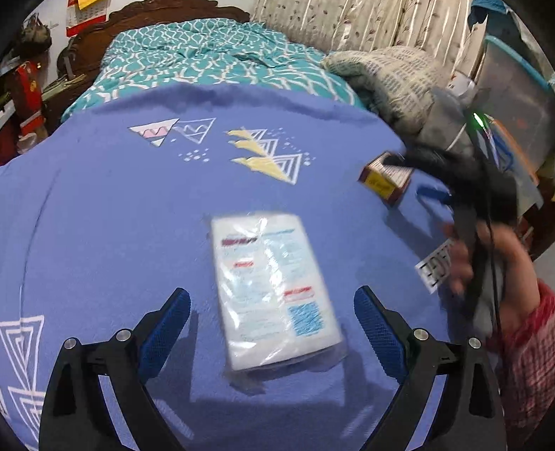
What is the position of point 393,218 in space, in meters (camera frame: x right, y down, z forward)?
(0.138, -0.009, 0.233)

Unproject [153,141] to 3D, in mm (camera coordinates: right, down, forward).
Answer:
(-169, -118, 246)

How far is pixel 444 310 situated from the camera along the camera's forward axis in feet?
0.535

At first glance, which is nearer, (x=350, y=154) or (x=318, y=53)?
(x=350, y=154)

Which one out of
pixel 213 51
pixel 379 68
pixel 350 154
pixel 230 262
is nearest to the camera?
pixel 230 262

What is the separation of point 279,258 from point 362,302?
0.054 metres

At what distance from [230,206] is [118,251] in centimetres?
10.7

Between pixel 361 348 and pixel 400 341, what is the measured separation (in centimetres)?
8.2

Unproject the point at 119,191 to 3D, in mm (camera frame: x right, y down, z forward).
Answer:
(-159, -36, 176)

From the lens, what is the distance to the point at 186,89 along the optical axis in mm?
313

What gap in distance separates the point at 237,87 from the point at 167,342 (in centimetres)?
42.9

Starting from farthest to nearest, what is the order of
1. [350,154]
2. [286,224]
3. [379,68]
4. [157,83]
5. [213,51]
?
[213,51], [379,68], [157,83], [350,154], [286,224]

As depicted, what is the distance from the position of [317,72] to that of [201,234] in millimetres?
717

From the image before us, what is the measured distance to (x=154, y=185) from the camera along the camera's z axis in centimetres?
19.1

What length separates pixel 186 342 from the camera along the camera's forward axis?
0.368 feet

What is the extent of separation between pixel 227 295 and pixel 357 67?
0.743 m

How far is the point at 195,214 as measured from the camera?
0.583 ft

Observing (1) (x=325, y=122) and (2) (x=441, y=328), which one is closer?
(2) (x=441, y=328)

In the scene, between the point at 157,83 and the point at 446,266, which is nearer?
the point at 446,266

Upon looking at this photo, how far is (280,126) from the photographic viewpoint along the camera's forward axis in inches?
12.99

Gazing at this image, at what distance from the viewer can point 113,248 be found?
13.8cm

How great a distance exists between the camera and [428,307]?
163 millimetres

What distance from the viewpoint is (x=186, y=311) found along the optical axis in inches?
4.13
